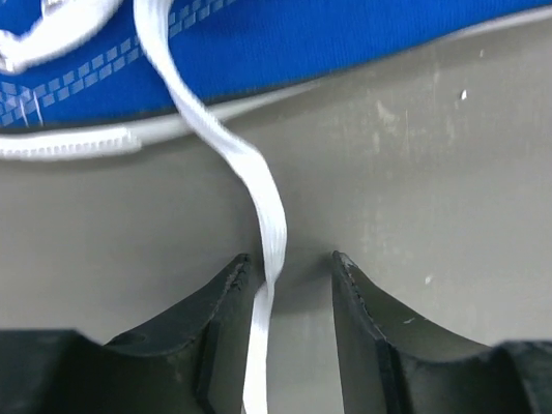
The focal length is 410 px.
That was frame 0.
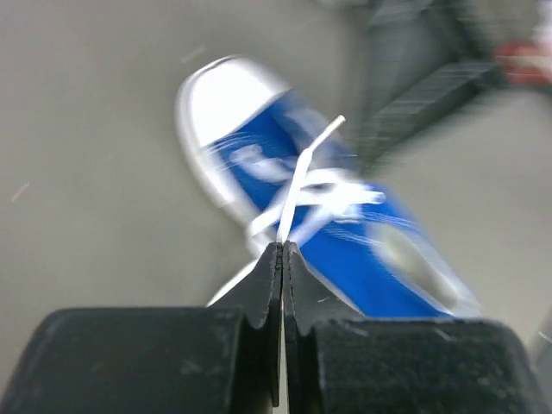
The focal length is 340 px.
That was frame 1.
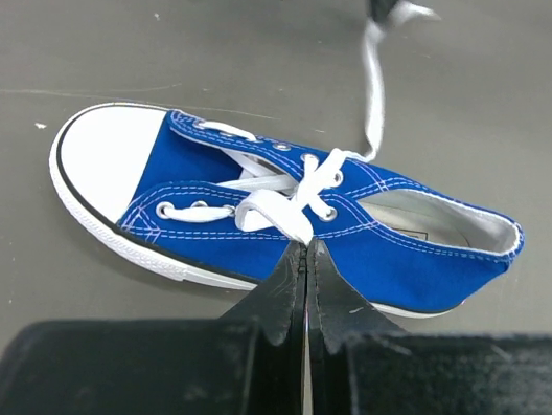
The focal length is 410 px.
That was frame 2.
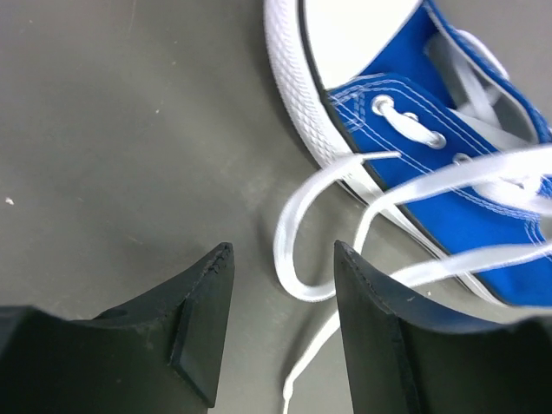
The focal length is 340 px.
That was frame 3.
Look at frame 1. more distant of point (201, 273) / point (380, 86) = Point (201, 273)
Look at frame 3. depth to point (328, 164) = 0.163 m
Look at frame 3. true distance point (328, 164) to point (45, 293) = 0.134 m
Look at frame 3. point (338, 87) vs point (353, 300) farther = Point (338, 87)
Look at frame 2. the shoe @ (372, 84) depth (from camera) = 0.307 m
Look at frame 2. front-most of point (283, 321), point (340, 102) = Point (283, 321)
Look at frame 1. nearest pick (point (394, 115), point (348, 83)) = Point (394, 115)
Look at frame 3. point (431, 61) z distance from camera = 0.152 m
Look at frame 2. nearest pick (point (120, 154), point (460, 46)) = Point (120, 154)
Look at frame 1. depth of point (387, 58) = 0.146 m
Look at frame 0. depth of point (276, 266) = 0.146 m
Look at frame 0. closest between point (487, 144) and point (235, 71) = Point (235, 71)
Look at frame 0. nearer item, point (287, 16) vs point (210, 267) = Point (287, 16)
